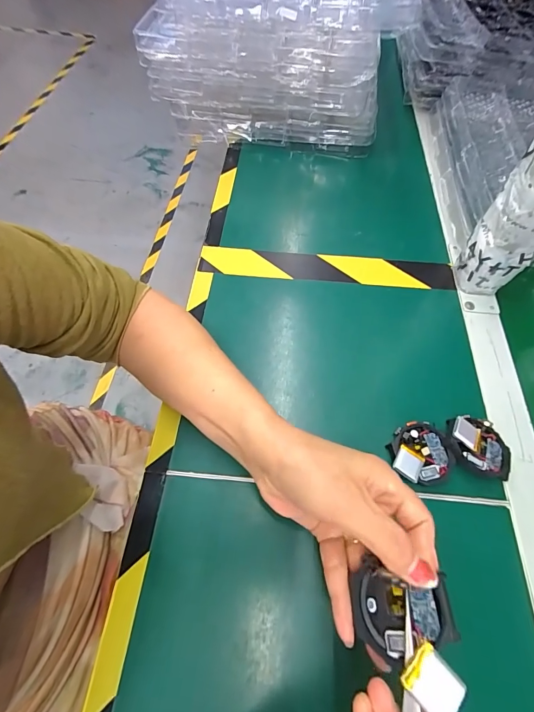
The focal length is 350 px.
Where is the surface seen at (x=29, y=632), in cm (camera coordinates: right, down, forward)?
(-19.7, 22.5, 34.1)

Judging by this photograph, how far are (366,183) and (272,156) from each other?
15.3 cm

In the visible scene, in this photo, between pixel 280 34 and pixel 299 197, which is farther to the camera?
pixel 299 197

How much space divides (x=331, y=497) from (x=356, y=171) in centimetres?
47.5

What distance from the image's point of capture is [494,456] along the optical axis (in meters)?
0.307

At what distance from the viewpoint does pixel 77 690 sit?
40.2 centimetres

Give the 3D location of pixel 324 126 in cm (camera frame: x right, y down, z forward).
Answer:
(8.2, -32.8, 45.3)

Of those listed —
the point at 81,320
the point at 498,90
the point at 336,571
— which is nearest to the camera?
the point at 336,571

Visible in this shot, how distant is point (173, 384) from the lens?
289 mm

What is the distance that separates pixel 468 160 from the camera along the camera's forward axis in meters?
0.408

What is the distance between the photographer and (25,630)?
0.337 metres

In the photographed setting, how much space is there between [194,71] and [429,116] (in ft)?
1.285

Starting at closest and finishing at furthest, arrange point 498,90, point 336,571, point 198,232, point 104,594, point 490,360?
point 336,571
point 490,360
point 104,594
point 498,90
point 198,232

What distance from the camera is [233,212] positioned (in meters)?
0.583

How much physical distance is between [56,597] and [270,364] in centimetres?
28.1

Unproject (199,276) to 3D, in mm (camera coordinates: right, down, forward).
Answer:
(-77, -95, 398)

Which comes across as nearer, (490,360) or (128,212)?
(490,360)

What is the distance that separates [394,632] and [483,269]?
311 mm

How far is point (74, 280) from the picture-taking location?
0.254m

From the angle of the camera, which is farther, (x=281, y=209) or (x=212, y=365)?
(x=281, y=209)

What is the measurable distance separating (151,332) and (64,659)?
0.338 metres

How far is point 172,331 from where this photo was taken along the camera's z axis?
30.2cm

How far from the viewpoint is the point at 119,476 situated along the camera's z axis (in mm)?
433
